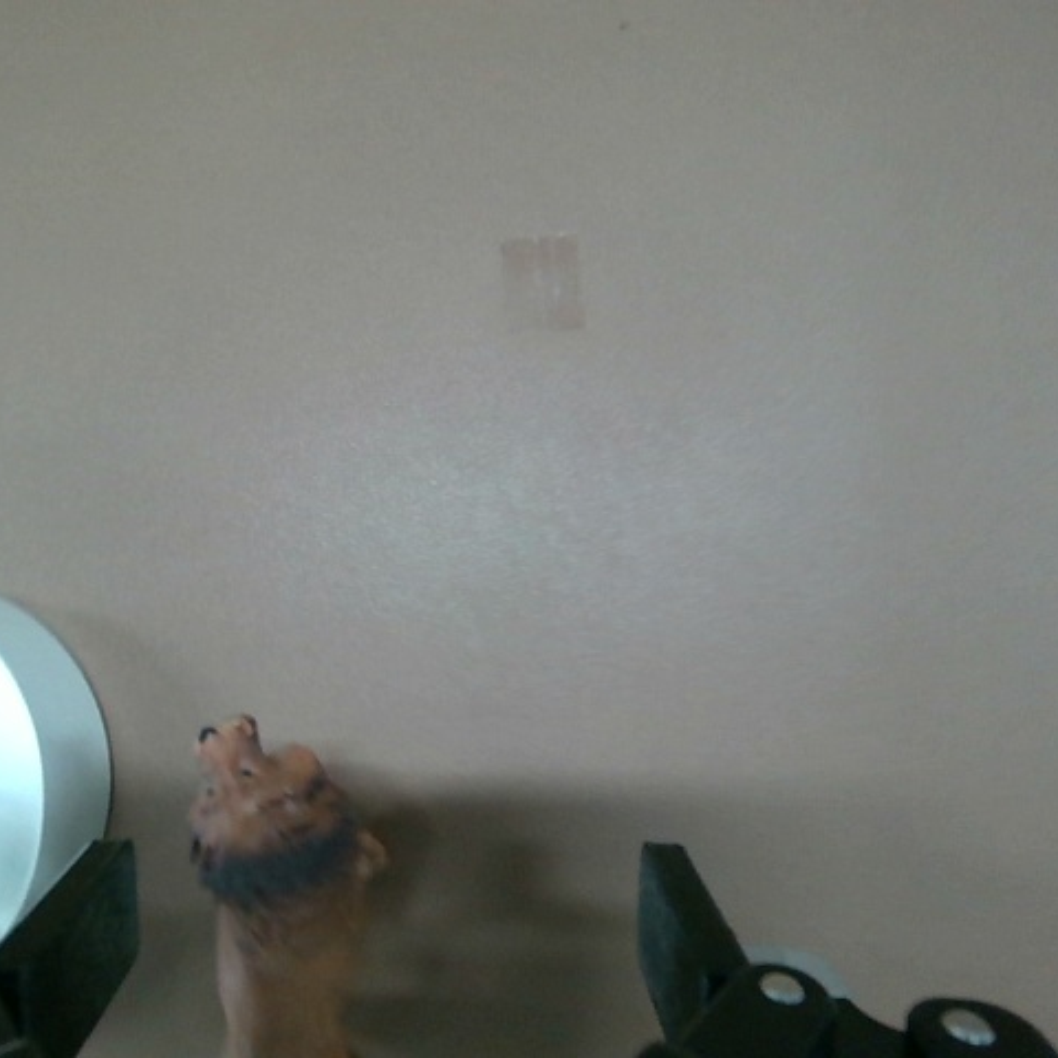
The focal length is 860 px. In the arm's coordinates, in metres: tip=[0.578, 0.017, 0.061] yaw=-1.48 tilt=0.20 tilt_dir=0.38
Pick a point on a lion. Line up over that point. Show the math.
Lion: pixel (274, 884)
Spot straight below the gripper: (420, 793)
Error right in the picture ≈ -0.025 m
Error up in the picture ≈ -0.007 m
Picture right, in the arm's axes = (cos(yaw), sin(yaw)) = (cos(-1.48), sin(-1.48)) = (0.091, -0.996)
Picture up, in the arm's axes = (-sin(yaw), cos(yaw)) = (0.996, 0.091)
Move = error right × picture right + error up × picture up = -0.025 × (0.091, -0.996) + (-0.007) × (0.996, 0.091) = (-0.009, 0.024) m
New position = tip + move = (0.578, 0.017) + (-0.009, 0.024) = (0.569, 0.041) m
Length of the move = √((-0.009)² + 0.024²) = 0.026 m
Lined up to begin with (within 0.02 m)? 0.026 ≥ 0.02, so no
